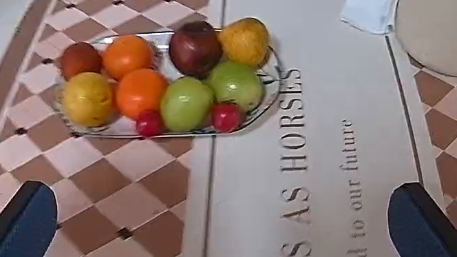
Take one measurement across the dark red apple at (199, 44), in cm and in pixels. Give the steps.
Actual size ~ 6.2 cm
Endpoints: (176, 68), (214, 30)
Size in the image = sqrt((214 - 176)**2 + (68 - 30)**2) = 54 px
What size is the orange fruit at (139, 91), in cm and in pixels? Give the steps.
Actual size ~ 6.0 cm
Endpoints: (129, 118), (149, 68)
Size in the image = sqrt((149 - 129)**2 + (118 - 68)**2) = 54 px
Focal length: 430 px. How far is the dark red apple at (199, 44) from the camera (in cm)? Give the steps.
Depth = focal length * actual size / size in the image = 430 * 6.2 / 54 = 49.4 cm
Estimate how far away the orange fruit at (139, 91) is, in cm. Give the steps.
Depth = focal length * actual size / size in the image = 430 * 6.0 / 54 = 47.8 cm
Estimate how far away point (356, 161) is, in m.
0.43
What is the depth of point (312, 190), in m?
0.42
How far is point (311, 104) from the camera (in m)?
0.49
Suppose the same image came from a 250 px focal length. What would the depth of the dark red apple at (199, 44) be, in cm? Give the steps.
Depth = focal length * actual size / size in the image = 250 * 6.2 / 54 = 28.7 cm
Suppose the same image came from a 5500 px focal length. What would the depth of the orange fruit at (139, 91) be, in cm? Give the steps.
Depth = focal length * actual size / size in the image = 5500 * 6.0 / 54 = 611.1 cm
